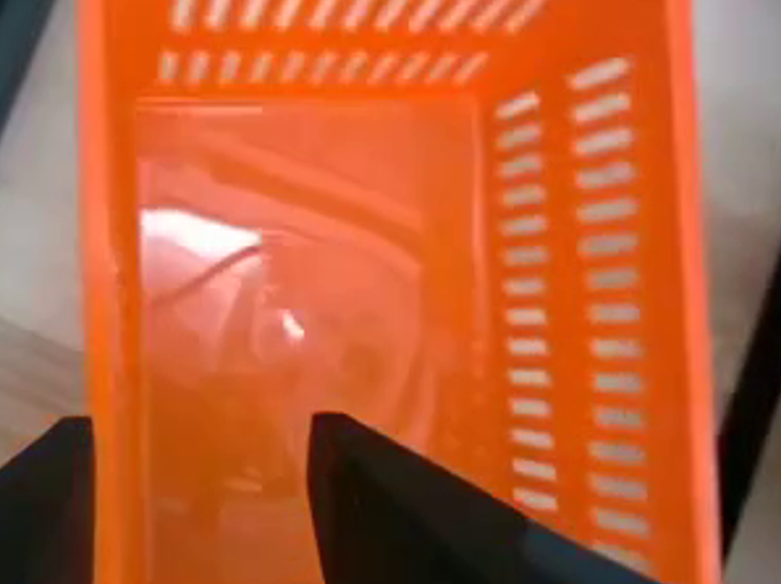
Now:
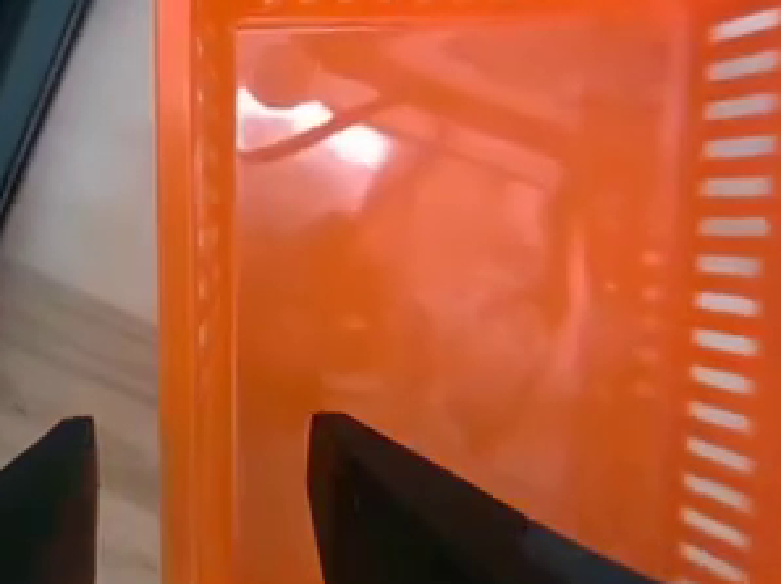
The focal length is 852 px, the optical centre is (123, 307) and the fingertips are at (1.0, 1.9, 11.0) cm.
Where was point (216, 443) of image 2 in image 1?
[131, 450]
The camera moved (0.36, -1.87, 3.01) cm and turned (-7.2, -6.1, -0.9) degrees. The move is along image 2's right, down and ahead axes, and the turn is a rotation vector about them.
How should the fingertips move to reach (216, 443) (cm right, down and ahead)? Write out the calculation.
In image 1: (131, 450)
Lens distortion: small
Without the rotation = (131, 450) rotated by (7.2, 6.1, 0.9) degrees = (220, 343)
Disparity in y = 343 - 443 = -100 px
Pixels from centre = 343 - 307 = 36 px
Depth = (focal length * move down - pixels from centre * move ahead) / disparity = (852 * (-1.87) - 36 * 3.01) / (-100) = (-1593.24 - 108.36) / (-100) = -1701.6 / (-100) = 17.0 cm
Right of the camera = (x - centre x) * depth / focal length = (216 - 123) * 17.0 / 852 = 1.9 cm
Down from the camera = (y - centre y) * depth / focal length = (443 - 307) * 17.0 / 852 = 2.7 cm
Offset = (right, down, depth) - fingertips = (1.9, 2.7, 17.0) - (1.0, 1.9, 11.0) = (0.9, 0.8, 6.0) cm
If I closed now, would that point be between the fingertips? no
